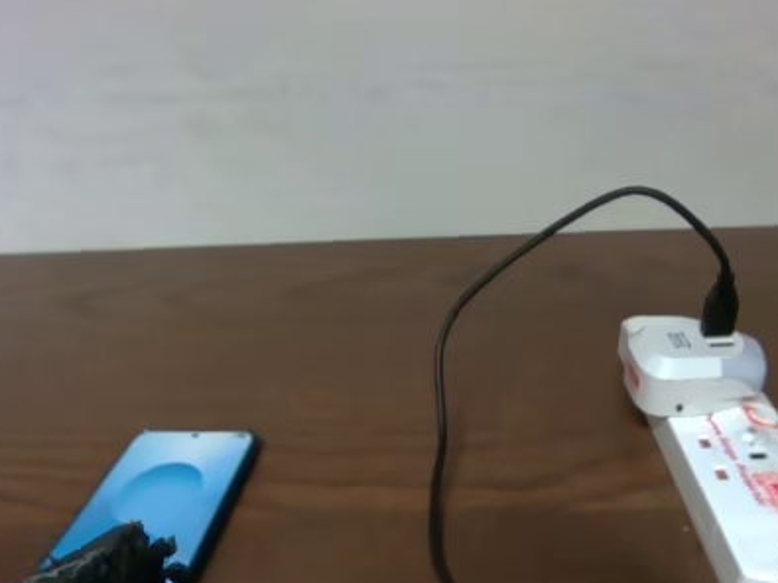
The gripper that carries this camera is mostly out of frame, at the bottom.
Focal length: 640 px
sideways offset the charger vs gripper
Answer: Left: 8 millimetres
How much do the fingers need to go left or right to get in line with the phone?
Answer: Left: 155 millimetres
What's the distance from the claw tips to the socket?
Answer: About 237 millimetres
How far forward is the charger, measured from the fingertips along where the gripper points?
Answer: About 252 millimetres
